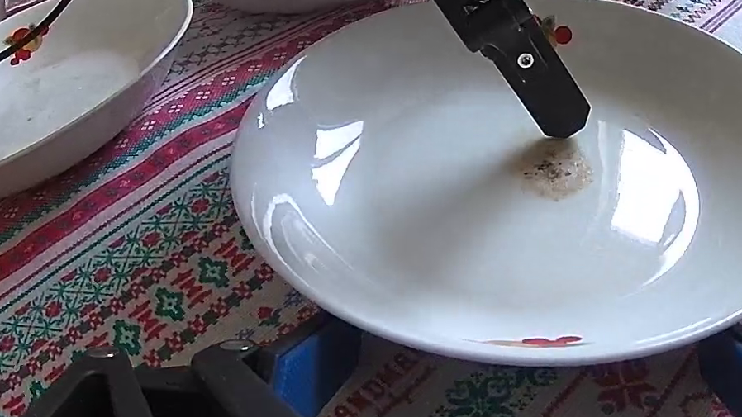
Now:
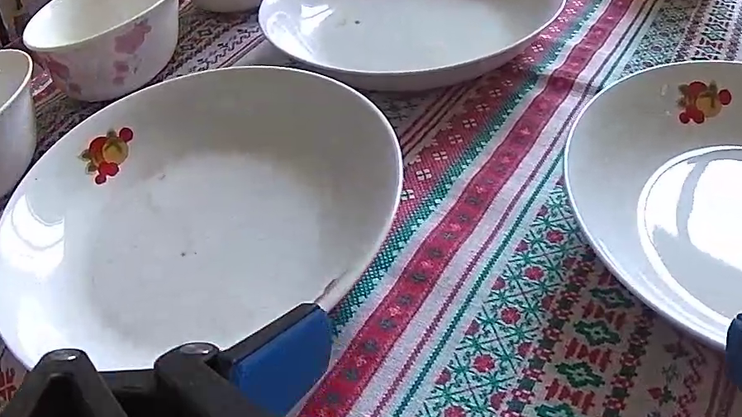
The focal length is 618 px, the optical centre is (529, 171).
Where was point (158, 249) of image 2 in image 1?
[19, 115]
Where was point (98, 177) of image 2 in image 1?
[13, 60]
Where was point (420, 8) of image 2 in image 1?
out of view
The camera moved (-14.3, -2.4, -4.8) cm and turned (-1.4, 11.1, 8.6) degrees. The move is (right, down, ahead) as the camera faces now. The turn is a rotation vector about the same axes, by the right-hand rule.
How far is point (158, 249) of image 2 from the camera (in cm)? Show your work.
Match in image 1: (19, 115)
Lens distortion: too large to triangulate
Depth by eye ≈ 22.4 cm
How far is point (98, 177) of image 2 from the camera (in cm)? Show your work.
Match in image 1: (13, 60)
Lens distortion: too large to triangulate
Depth by eye ≈ 24.1 cm
